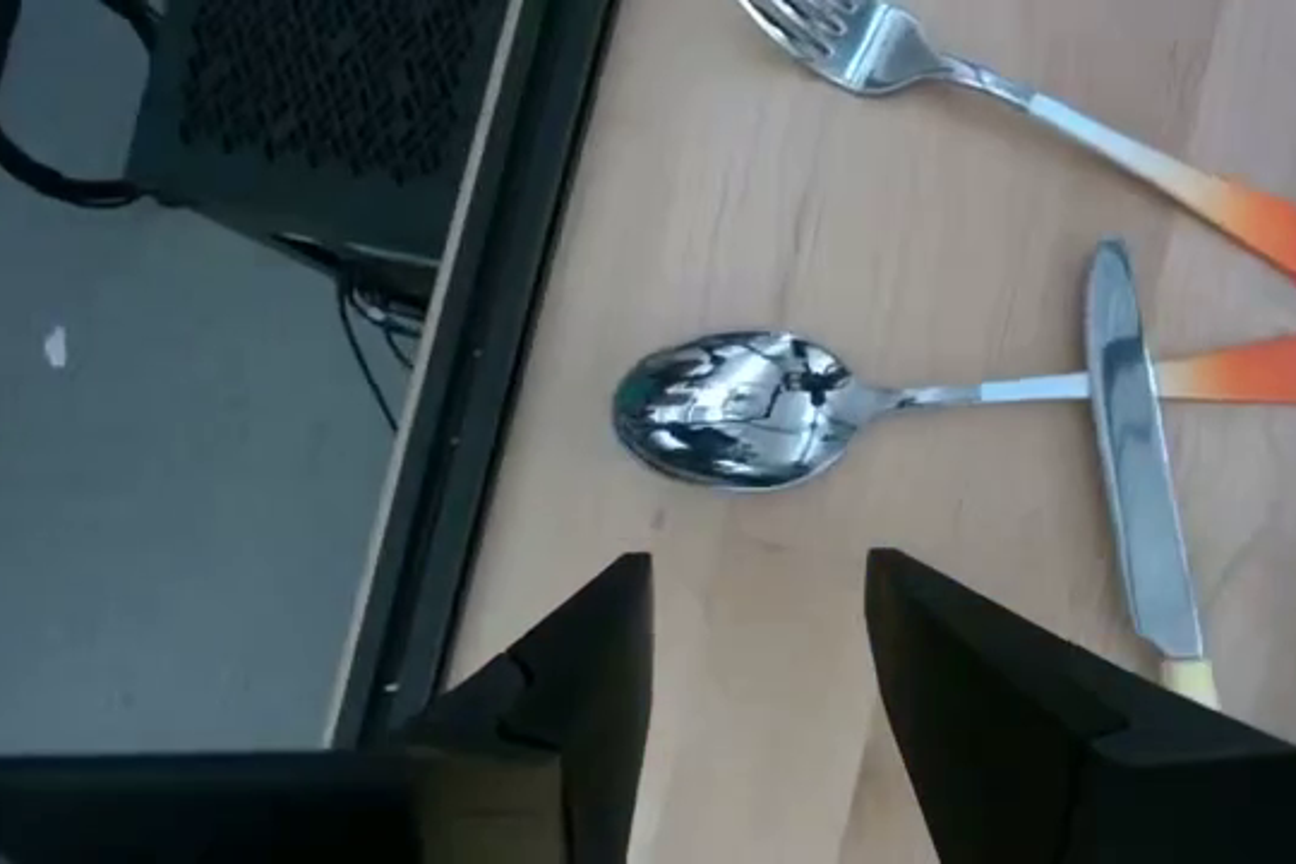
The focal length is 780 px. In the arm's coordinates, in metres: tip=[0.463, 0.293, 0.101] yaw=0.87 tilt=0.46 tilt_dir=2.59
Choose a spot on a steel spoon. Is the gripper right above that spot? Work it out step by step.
Steel spoon: at (735, 409)
Where the gripper would land: (747, 550)
Offset right in the picture ≈ -0.002 m
Offset up in the picture ≈ 0.034 m
Picture right, in the arm's axes = (cos(yaw), sin(yaw)) = (cos(0.87), sin(0.87)) = (0.645, 0.764)
Picture up, in the arm's axes = (-sin(yaw), cos(yaw)) = (-0.764, 0.645)
Move = offset right × picture right + offset up × picture up = -0.002 × (0.645, 0.764) + 0.034 × (-0.764, 0.645) = (-0.027, 0.020) m
New position = tip + move = (0.463, 0.293) + (-0.027, 0.020) = (0.436, 0.313) m
Length of the move = √((-0.027)² + 0.020²) = 0.034 m
Lined up (within 0.02 m)? 0.034 ≥ 0.02, so no
